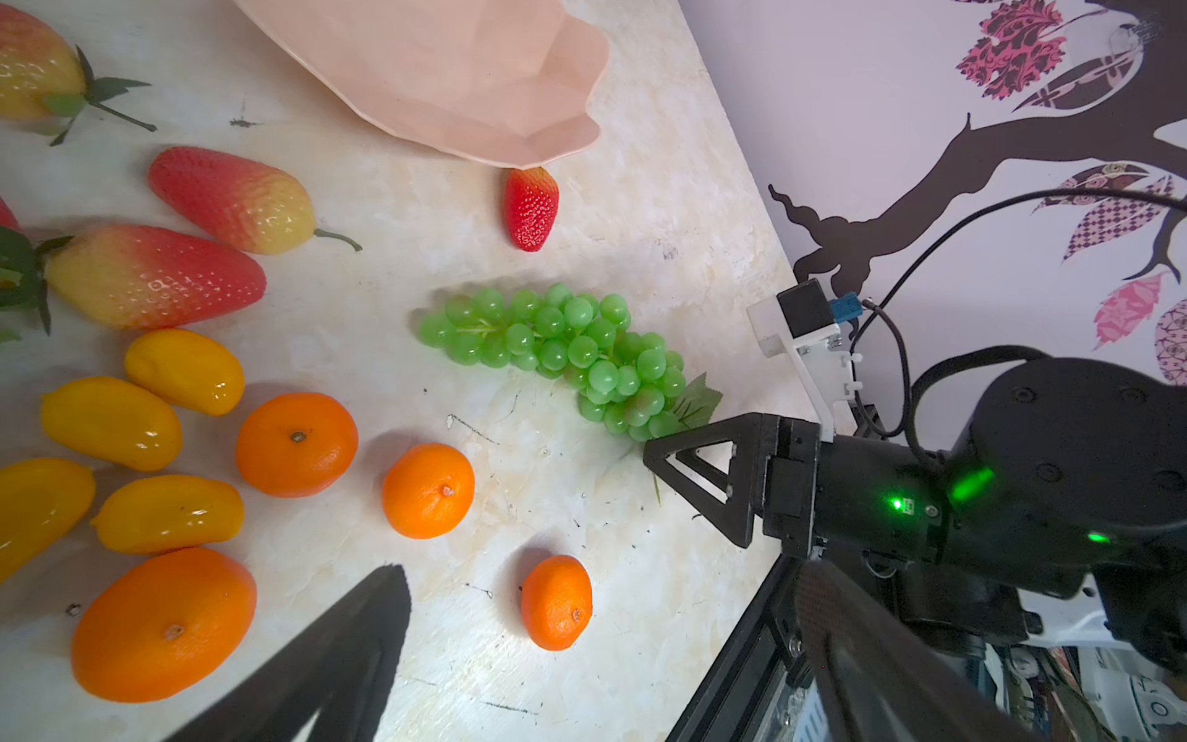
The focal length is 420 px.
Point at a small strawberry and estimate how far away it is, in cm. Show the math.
Location: (533, 194)
Edge pixels: (505, 209), (557, 209)
Span in the image = 557 − 505 = 52 px
True span ≈ 3.6 cm
Distance from the camera = focal length × true span ÷ span in the image = 420 × 3.6 ÷ 52 = 29.1 cm
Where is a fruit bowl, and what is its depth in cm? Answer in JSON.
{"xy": [476, 78], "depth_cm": 32.0}
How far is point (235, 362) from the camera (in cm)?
17.1
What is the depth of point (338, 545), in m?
0.191
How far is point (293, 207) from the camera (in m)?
0.190
